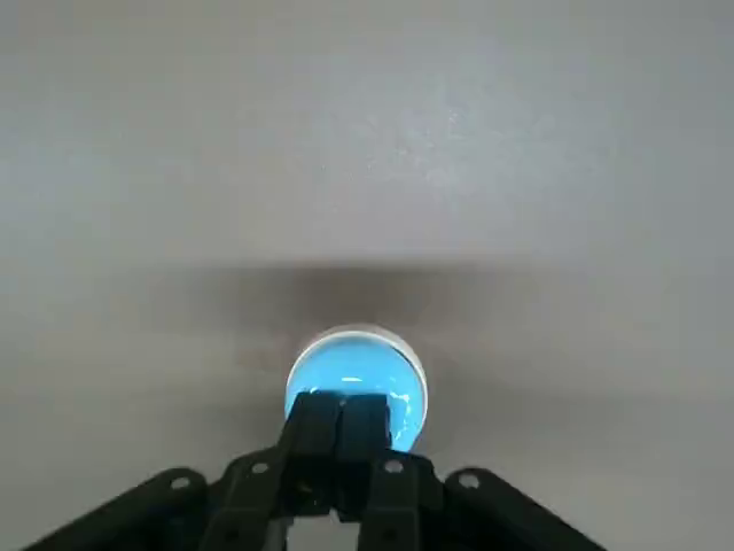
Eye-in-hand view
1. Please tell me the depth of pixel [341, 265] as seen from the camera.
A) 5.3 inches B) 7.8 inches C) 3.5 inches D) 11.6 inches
B)
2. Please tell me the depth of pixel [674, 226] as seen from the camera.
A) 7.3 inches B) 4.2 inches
A)
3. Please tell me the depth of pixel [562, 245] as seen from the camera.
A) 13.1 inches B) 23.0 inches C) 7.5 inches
C)
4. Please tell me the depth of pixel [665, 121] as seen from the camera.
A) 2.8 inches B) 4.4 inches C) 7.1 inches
C)
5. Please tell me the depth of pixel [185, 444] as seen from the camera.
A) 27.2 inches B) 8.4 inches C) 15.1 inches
B)
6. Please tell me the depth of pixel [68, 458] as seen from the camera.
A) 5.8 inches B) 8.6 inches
B)
